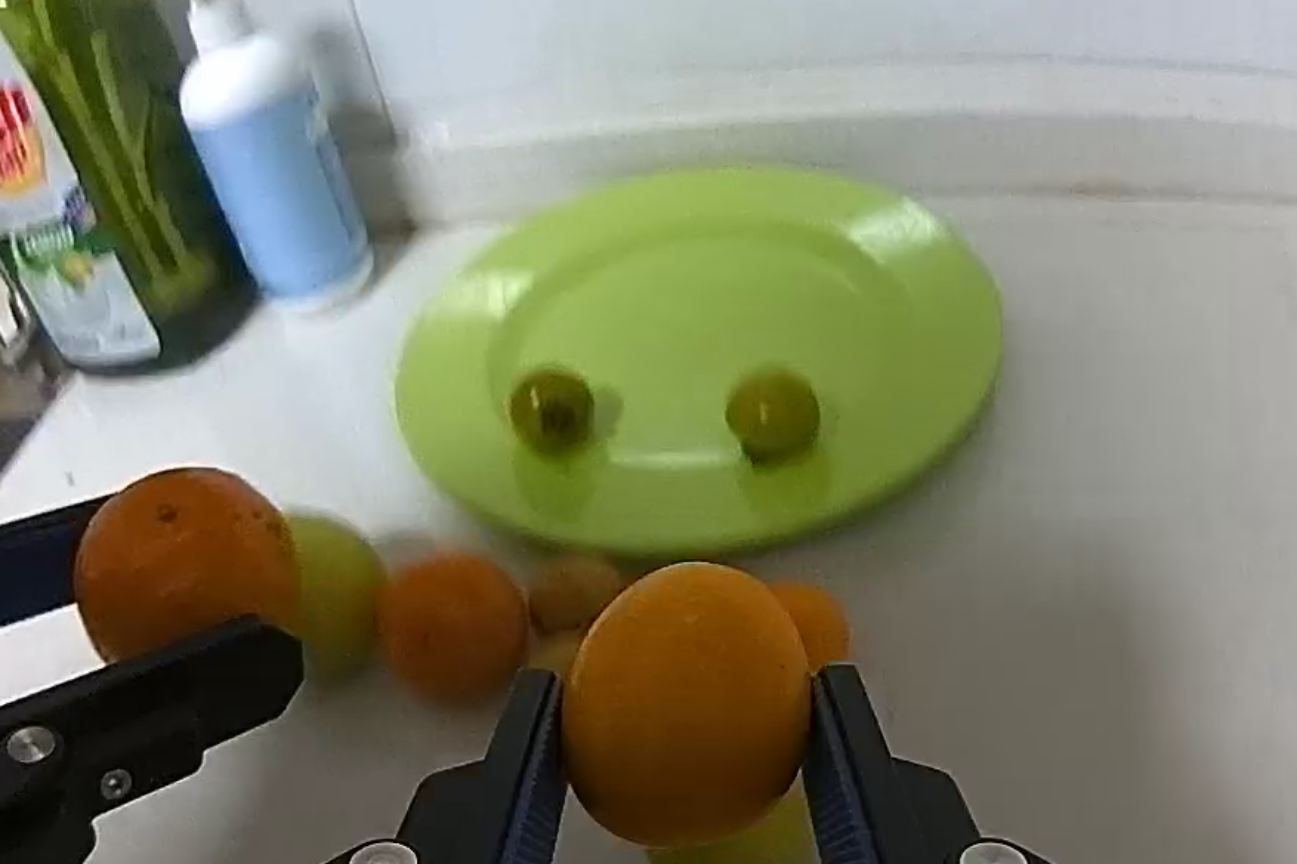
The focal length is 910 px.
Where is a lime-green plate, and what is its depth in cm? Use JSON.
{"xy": [675, 287], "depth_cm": 36.5}
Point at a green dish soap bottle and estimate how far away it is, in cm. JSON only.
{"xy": [51, 59], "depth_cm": 28.3}
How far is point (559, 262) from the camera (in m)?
0.377
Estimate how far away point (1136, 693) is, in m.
0.214
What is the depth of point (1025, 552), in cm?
25.4
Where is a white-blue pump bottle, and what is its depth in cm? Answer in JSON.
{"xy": [247, 99], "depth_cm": 32.6}
